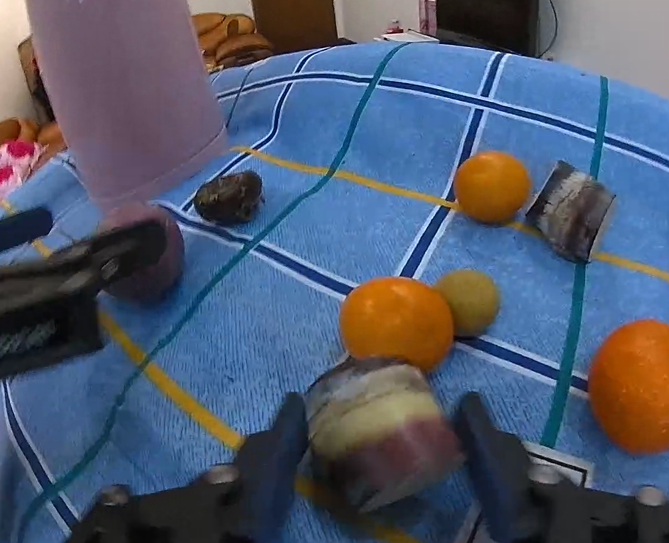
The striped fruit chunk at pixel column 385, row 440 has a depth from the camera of 8 centimetres.
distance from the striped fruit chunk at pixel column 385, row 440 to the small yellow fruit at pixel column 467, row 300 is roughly 7 centimetres
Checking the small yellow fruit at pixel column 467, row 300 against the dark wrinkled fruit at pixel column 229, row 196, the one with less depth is the small yellow fruit.
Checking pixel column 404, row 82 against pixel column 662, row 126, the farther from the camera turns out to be pixel column 404, row 82.
